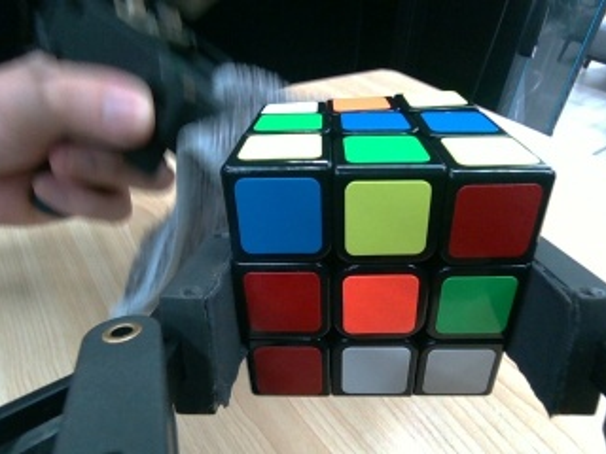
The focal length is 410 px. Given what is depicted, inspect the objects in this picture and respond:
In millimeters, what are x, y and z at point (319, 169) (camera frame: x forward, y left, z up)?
(66, -3, 9)

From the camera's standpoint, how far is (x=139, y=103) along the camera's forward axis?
5.83 inches

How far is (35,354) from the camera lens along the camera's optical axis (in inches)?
9.30

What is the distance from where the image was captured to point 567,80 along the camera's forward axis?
1660 millimetres

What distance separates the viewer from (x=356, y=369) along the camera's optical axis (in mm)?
87

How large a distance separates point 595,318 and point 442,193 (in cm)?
3.2

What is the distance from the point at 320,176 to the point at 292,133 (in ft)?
0.057

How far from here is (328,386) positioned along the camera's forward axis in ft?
0.298

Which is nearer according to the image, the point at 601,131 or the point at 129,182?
the point at 129,182

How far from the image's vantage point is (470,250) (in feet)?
0.239

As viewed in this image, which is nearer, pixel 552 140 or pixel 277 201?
pixel 277 201

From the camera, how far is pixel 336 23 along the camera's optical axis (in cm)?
127.4

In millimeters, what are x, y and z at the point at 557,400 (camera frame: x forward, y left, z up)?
(68, -44, -30)

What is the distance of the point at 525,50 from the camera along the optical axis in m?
1.286

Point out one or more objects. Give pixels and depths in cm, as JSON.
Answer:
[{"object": "cube", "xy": [381, 250], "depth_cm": 7.3}]

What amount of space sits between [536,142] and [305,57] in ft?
3.031

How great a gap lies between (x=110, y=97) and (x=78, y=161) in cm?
4.8

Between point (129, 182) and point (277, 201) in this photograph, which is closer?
point (277, 201)
